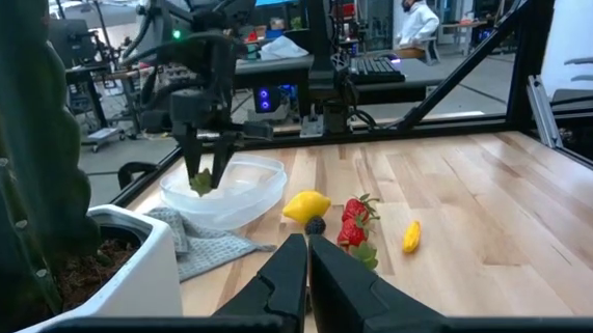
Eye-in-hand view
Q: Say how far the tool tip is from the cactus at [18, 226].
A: 12.7 cm
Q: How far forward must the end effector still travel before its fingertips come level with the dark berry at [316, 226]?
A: 27.8 cm
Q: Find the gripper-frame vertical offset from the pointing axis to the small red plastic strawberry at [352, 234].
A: down 12.0 cm
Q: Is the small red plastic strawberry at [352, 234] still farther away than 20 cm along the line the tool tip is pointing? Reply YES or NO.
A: YES
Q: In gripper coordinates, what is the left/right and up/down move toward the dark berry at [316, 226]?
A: right 3.8 cm, then down 12.8 cm
